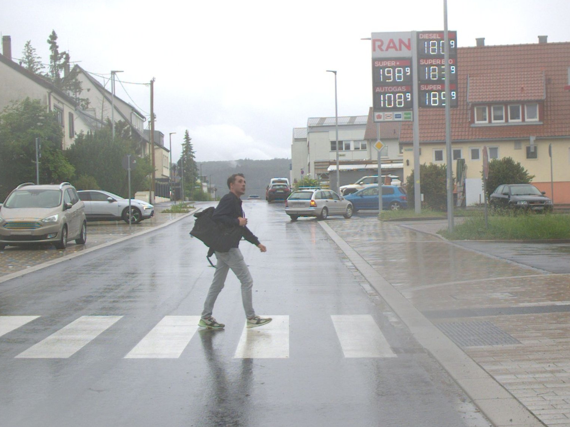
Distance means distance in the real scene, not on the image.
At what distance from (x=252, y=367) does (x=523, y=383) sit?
4887mm

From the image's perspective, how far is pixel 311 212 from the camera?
5845cm

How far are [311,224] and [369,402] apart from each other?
49.4 metres

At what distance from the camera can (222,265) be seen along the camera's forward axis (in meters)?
14.3

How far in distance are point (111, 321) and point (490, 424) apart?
24.1 feet

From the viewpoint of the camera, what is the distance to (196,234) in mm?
14026

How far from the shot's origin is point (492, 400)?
909 centimetres

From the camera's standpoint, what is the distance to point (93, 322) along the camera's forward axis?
49.1ft

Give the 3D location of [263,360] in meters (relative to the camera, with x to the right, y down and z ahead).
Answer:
(-0.20, 1.33, 11.83)

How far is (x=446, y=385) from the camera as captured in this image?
10.0 m

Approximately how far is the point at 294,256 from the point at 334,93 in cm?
4987

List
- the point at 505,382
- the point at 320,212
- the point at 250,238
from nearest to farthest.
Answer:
1. the point at 505,382
2. the point at 250,238
3. the point at 320,212

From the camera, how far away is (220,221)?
14003mm

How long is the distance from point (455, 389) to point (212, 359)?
194 inches

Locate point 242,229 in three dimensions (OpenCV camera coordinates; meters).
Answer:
(-0.46, 0.17, 14.17)

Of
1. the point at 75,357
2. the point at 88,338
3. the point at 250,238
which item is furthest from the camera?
the point at 250,238

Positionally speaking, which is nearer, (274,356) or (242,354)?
(274,356)

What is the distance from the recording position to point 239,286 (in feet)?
46.3

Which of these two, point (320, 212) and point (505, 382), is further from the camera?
point (320, 212)

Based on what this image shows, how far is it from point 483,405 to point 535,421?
0.68 meters

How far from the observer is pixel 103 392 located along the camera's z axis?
9.93 m

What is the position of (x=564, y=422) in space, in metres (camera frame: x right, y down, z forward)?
(1.83, 1.36, 8.42)

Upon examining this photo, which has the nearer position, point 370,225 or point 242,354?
point 370,225
